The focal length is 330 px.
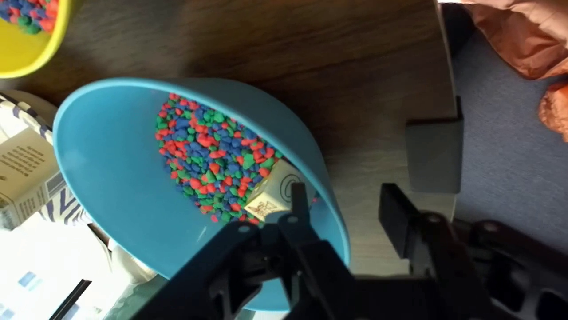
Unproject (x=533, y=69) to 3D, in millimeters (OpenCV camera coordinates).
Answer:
(528, -198, 695)

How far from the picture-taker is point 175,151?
0.751ft

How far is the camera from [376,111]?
17.5 cm

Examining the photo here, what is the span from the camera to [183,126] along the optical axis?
0.696 ft

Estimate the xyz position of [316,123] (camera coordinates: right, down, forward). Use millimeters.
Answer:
(18, -23, 193)

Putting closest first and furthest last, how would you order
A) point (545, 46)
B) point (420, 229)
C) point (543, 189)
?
1. point (420, 229)
2. point (545, 46)
3. point (543, 189)

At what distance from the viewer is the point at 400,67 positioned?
0.156 metres

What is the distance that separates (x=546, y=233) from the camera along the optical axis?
0.955m

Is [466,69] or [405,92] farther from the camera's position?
[466,69]

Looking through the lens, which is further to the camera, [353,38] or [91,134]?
[91,134]

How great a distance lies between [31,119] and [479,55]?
84.8cm

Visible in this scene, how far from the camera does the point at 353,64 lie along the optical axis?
0.163 m

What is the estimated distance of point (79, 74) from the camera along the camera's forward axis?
9.18 inches

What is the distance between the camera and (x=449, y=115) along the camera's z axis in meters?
0.164

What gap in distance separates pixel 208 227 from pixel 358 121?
148 millimetres

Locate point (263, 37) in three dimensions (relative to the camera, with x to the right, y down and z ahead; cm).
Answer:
(-1.2, -6.5, 17.0)

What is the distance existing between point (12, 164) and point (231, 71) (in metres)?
0.179

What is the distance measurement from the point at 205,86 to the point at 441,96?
112mm

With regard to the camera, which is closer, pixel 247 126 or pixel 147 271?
pixel 247 126

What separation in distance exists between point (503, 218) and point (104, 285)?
103.4 centimetres

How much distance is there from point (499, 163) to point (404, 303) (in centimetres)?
94.3

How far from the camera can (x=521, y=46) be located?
0.676 m

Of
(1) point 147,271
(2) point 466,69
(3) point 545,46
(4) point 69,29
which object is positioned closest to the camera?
(4) point 69,29
